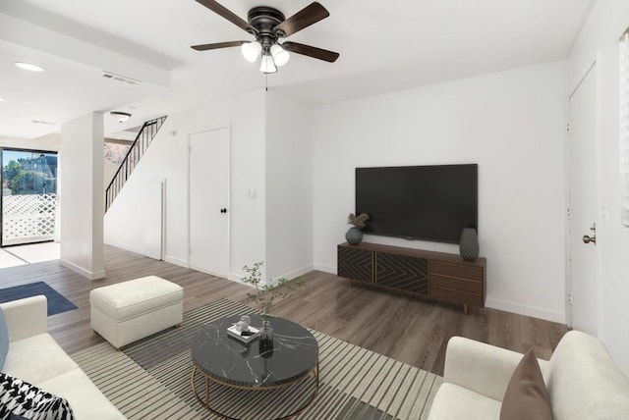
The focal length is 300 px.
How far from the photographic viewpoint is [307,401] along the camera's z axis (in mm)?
1899

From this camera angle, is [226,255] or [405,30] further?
[226,255]

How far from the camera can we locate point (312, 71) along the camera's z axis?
3.33 m

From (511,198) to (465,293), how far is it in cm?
116

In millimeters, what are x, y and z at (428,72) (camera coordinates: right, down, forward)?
(1277, -1540, 3350)

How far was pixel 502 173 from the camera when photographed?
10.9 feet

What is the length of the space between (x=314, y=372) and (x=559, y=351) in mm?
1565

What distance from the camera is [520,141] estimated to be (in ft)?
10.5

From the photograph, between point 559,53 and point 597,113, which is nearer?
point 597,113

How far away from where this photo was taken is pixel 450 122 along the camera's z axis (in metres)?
3.61

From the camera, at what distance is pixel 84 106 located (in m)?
4.10

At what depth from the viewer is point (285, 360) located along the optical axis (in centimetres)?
179

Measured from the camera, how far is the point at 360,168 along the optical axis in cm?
431

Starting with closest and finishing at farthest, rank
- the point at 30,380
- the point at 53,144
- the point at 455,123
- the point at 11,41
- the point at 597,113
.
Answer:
the point at 30,380 < the point at 597,113 < the point at 11,41 < the point at 455,123 < the point at 53,144

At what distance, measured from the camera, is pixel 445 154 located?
3656 millimetres

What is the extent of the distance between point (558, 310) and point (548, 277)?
339 millimetres

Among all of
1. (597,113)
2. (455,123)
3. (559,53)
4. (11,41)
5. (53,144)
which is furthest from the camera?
(53,144)

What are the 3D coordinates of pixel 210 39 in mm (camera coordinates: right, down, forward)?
(-915, -1504, 2648)

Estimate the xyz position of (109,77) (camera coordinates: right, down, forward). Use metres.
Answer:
(-2.06, -1.34, 3.02)

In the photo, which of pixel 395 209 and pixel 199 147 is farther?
pixel 199 147

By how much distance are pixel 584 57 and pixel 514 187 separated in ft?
4.37

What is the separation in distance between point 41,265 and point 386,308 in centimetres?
581

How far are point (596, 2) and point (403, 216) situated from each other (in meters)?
2.52
